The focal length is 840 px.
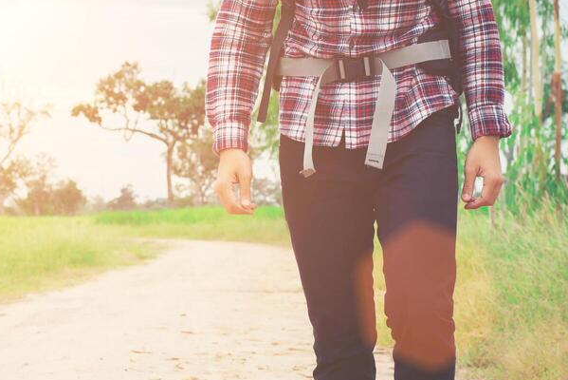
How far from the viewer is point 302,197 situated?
2274 millimetres

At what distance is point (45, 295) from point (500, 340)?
248 inches

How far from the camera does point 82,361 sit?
5.54m

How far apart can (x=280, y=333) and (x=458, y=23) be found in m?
5.02

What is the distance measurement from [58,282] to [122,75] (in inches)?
1554

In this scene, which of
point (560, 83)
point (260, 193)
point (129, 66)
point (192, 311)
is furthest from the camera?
point (260, 193)

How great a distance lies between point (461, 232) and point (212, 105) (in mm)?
7910

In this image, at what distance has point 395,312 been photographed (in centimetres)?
226

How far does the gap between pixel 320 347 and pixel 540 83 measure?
29.7 ft

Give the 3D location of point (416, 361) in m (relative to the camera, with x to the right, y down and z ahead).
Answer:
(0.34, 0.44, 2.24)

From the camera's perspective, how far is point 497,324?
5.96m

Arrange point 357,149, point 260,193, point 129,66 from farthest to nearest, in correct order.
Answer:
point 260,193 → point 129,66 → point 357,149

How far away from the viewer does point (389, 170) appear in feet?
7.35

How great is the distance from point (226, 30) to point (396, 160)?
637mm

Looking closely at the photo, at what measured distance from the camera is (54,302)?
9373 mm

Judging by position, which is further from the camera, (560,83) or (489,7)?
(560,83)

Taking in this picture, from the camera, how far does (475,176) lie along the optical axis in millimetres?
2280

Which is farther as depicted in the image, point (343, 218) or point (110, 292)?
point (110, 292)

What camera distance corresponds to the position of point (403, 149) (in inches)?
87.4

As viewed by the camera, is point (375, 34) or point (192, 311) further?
point (192, 311)

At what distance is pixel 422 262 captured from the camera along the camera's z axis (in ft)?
7.20

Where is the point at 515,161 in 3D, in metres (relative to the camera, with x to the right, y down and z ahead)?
(2.66, -0.35, 10.10)

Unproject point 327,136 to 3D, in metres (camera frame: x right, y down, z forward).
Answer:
(0.11, -0.14, 2.23)
